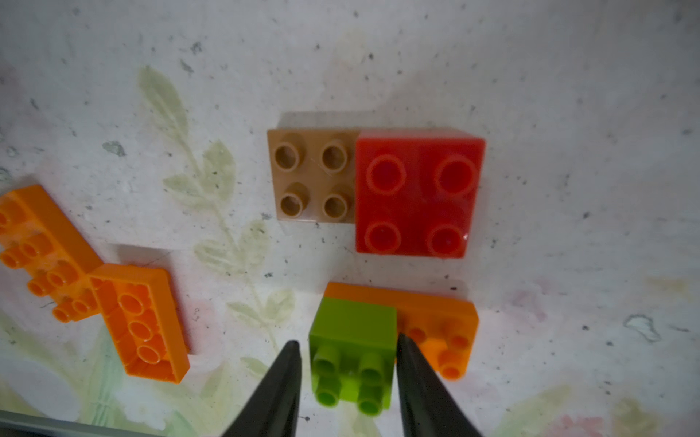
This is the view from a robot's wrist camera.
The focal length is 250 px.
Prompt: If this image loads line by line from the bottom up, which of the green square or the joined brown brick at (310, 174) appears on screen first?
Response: the green square

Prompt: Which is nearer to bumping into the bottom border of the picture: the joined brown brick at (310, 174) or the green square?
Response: the green square

